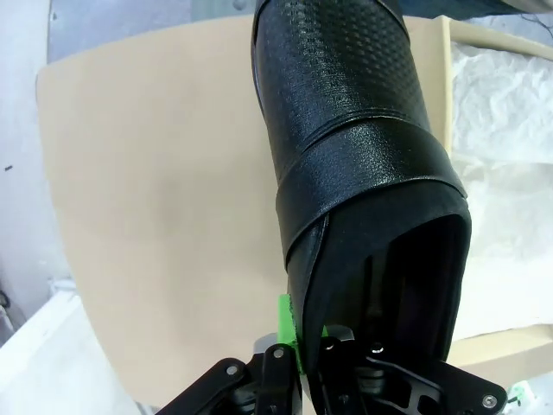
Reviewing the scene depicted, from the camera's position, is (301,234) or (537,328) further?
(537,328)

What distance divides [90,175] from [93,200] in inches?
1.31

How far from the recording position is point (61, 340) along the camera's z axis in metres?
1.225

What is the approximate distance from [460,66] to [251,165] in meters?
0.227

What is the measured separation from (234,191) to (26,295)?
209.9 cm

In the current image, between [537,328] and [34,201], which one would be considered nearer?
[537,328]

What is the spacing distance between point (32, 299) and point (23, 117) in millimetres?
1183

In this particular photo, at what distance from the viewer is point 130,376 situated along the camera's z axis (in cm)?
47.4

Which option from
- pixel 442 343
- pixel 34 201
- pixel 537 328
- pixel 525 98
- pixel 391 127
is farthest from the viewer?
pixel 34 201

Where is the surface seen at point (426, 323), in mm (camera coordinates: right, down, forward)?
(62, 43, 120)

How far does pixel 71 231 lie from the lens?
372 millimetres

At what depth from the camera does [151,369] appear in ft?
1.507

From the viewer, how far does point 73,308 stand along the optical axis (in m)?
1.366

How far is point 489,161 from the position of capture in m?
0.225

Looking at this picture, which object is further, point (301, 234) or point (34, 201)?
point (34, 201)

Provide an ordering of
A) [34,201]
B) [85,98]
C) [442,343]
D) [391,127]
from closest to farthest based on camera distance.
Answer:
1. [391,127]
2. [442,343]
3. [85,98]
4. [34,201]

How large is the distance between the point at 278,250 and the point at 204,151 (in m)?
0.139

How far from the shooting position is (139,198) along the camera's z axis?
1.135 feet

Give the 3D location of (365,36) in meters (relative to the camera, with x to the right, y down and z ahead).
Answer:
(0.032, -0.071, 0.101)

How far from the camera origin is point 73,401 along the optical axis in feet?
3.610

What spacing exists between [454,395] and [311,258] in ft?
0.194

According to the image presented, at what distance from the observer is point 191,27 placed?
27.0 centimetres

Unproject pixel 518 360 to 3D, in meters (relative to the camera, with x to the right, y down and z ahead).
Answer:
(0.446, 0.258, 0.426)
